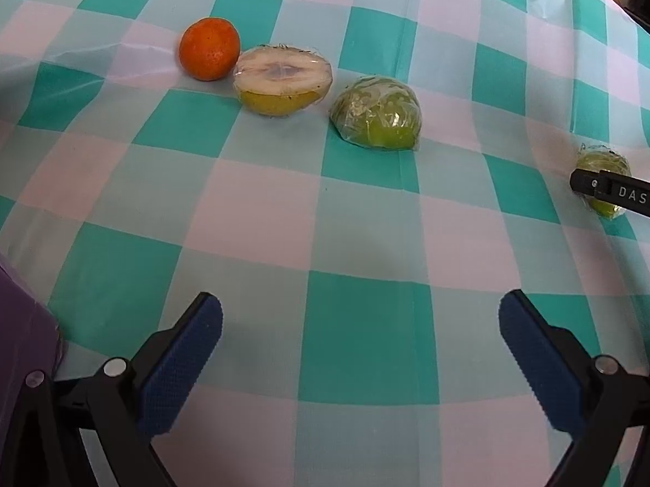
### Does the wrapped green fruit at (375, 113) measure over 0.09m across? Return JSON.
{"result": false}

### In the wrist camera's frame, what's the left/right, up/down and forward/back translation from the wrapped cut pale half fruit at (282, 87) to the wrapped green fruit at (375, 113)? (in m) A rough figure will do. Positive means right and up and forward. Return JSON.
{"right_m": 0.05, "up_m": -0.01, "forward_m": 0.01}

